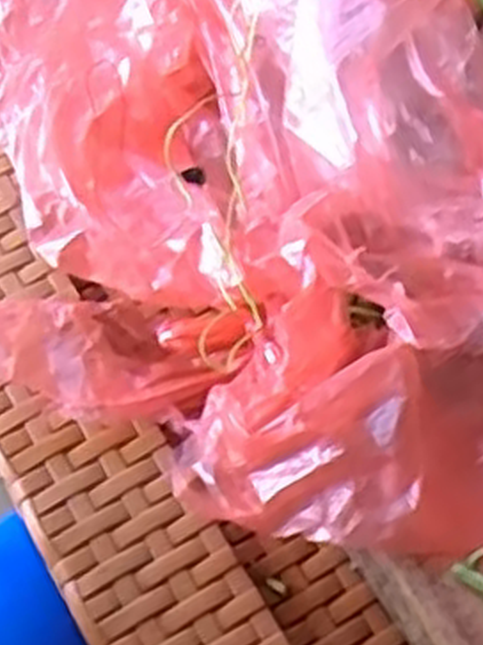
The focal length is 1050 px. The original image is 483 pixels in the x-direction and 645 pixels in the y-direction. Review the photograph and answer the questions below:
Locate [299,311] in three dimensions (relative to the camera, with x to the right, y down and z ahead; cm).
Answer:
(2.1, -0.4, 37.5)

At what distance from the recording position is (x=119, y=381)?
40.0 centimetres

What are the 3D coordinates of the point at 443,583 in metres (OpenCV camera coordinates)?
(0.066, 0.086, 0.342)

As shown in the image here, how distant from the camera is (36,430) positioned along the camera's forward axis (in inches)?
15.92

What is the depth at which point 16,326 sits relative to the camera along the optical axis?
0.41m

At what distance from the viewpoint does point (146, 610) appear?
37.3cm

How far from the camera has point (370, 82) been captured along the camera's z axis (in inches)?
14.93

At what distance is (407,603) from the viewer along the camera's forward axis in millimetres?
344

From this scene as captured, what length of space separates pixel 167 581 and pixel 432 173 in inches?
7.08

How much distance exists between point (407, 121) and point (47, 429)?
18.0 cm

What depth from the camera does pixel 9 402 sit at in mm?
412

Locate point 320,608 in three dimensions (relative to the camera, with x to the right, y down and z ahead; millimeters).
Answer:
(29, 104, 377)

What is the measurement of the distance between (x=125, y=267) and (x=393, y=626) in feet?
0.54

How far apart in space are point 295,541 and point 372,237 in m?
0.12

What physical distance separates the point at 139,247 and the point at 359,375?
106mm

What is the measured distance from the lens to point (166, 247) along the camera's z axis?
40.0 centimetres

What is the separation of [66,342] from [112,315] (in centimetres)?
2.3

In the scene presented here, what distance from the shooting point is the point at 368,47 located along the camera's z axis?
0.38 meters
